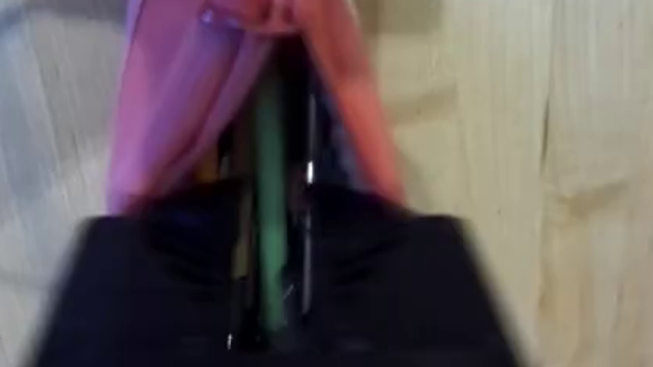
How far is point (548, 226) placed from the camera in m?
0.310

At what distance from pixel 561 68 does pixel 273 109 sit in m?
0.156

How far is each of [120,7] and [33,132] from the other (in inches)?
2.65

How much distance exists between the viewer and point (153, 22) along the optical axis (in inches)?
7.31

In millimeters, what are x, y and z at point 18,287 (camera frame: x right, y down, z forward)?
(-146, 50, 262)

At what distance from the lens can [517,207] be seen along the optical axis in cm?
30.2

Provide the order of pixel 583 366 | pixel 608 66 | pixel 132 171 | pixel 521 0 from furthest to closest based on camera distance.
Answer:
pixel 583 366 > pixel 608 66 > pixel 521 0 > pixel 132 171

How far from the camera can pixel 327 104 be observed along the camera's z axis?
0.619 feet

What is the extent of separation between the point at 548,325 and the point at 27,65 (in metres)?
0.295

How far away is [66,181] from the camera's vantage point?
0.817 feet

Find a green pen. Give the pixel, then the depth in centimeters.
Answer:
(270, 165), 19.9 centimeters

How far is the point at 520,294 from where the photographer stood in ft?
1.055

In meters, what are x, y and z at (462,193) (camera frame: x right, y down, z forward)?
(0.066, 0.005, 0.293)

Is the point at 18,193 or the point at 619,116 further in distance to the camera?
the point at 619,116

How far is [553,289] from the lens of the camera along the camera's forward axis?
12.78 inches

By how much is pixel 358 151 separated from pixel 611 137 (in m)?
0.167

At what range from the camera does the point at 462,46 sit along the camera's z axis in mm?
265
